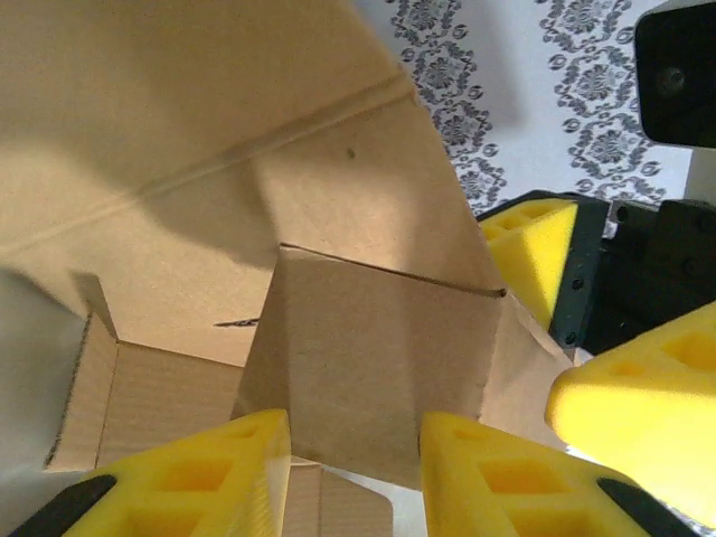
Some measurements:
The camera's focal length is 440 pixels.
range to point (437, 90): 45 cm
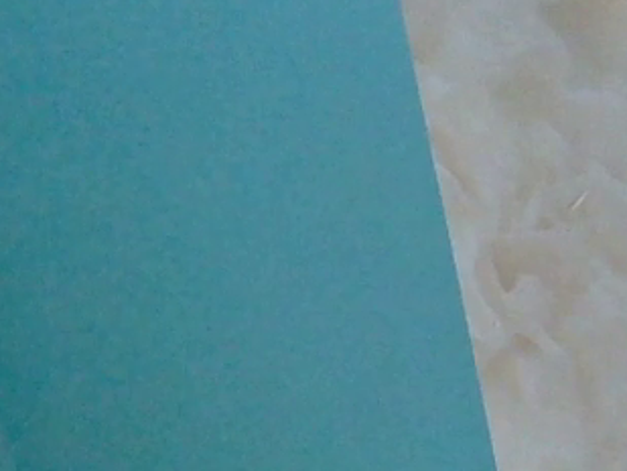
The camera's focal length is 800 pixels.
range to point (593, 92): 24 cm
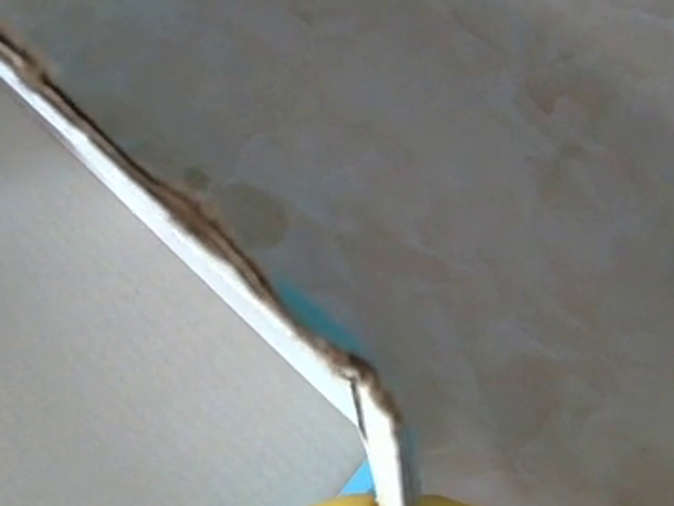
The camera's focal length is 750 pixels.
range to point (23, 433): 22 cm
